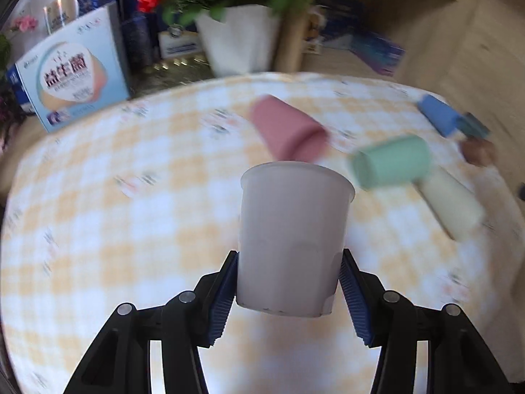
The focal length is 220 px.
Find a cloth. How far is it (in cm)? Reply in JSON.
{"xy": [123, 205], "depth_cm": 22.4}
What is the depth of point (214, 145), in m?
0.29
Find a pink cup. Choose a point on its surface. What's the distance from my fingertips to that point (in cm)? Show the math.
Where the fingertips would meet: pixel (287, 254), depth ~ 13.1 cm
Pink cup: pixel (294, 136), depth ~ 23.5 cm
Ahead = object depth - fingertip depth = 23.5 - 13.1 = 10.4 cm
Right of the fingertips ~ 0.7 cm
Down from the fingertips ~ -10.0 cm
Distance = sqrt(ahead**2 + right**2 + down**2) = sqrt(10.4**2 + 0.7**2 + (-10.0)**2) = 14.4 cm
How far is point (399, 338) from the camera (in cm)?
5.1
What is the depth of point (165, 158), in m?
0.27
